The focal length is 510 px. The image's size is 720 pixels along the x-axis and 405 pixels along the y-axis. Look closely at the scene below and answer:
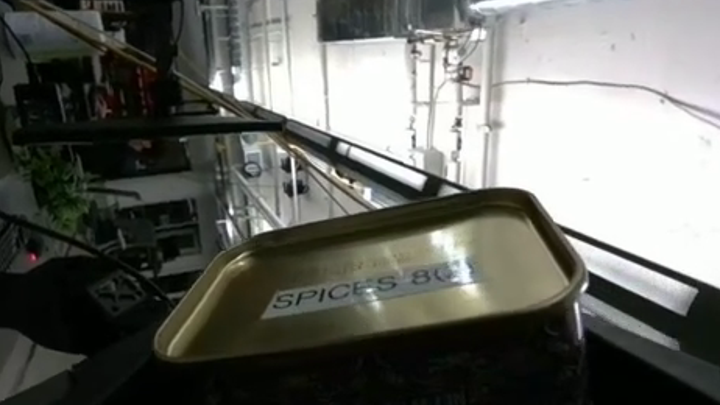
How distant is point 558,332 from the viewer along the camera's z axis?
0.073 m

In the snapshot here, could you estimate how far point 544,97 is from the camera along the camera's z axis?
8.708 ft

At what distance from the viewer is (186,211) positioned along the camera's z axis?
17.388 ft

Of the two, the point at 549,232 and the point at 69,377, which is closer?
the point at 69,377

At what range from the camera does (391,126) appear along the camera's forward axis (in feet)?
11.832

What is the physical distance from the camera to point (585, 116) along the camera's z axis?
2446 mm

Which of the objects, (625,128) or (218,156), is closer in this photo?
(625,128)

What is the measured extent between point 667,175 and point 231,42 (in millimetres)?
4942

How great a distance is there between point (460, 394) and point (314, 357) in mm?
23

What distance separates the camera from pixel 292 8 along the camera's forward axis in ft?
16.189

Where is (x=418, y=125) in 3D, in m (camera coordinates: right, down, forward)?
(0.373, -0.495, 3.340)

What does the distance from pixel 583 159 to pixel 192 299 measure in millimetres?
2628

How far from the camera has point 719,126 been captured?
1912 millimetres

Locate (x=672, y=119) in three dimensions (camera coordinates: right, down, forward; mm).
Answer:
(1226, -325, 2064)

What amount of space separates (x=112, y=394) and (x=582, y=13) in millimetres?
2715

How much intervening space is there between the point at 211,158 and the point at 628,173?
167.09 inches

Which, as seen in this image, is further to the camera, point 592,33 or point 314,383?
point 592,33

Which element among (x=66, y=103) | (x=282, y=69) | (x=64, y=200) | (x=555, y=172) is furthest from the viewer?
(x=282, y=69)

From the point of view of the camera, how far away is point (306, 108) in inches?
190.17

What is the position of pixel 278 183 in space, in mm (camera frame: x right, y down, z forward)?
(-916, -212, 5612)

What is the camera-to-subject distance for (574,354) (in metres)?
0.074

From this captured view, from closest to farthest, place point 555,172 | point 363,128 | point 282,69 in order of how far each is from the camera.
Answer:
point 555,172 < point 363,128 < point 282,69

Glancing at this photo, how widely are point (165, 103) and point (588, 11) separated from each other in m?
2.079
